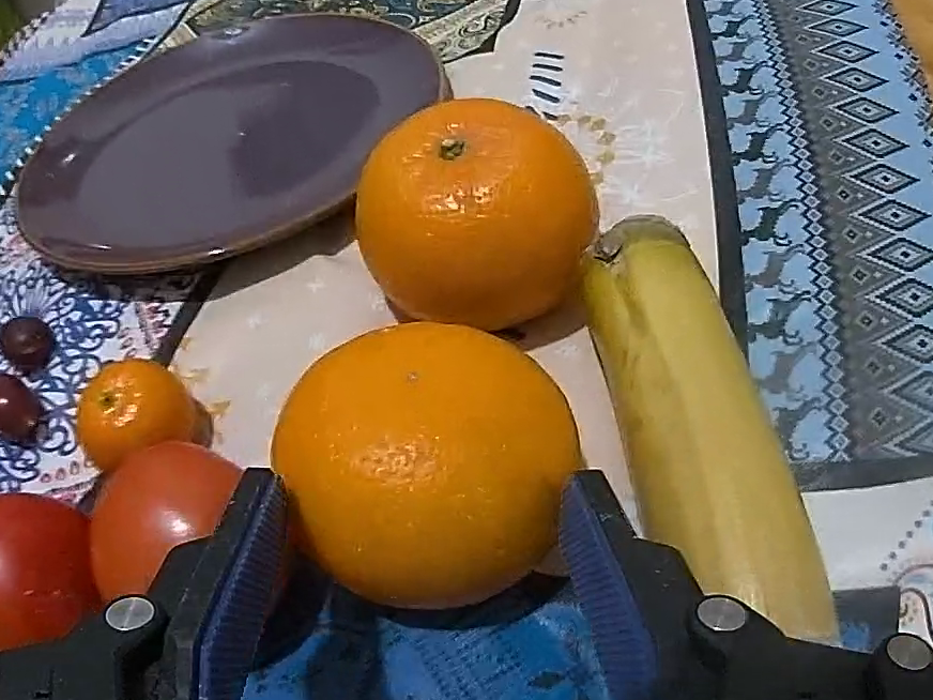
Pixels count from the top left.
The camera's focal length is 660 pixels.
Carrying the tomato at pixel [17, 577] to the orange at pixel [422, 451] means a horizontal move to the right in the frame.
toward the orange at pixel [422, 451], the camera-relative depth direction for the dark purple plate at pixel [236, 137]: closer
If the robot picked up the orange at pixel [422, 451], it would carry it to the dark purple plate at pixel [236, 137] by moving it to the left in the frame.
Considering only the image's vertical axis, the way the tomato at pixel [17, 577] lies from the orange at pixel [422, 451] is down.
